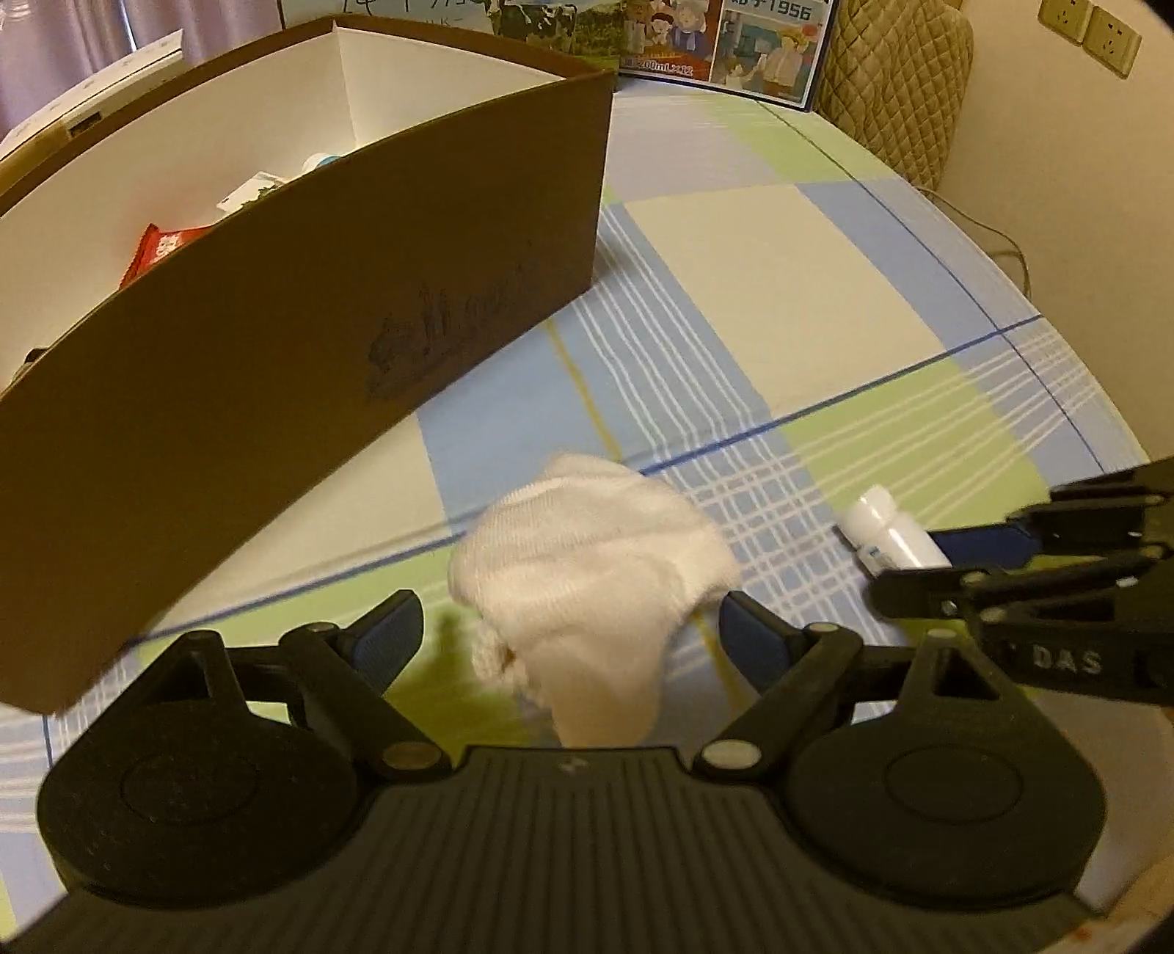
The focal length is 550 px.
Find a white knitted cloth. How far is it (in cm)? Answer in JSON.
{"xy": [580, 574], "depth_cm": 13.8}
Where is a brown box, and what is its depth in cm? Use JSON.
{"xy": [205, 392], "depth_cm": 13.6}
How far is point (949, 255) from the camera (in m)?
0.328
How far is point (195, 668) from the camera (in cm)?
7.5
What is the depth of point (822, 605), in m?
0.191
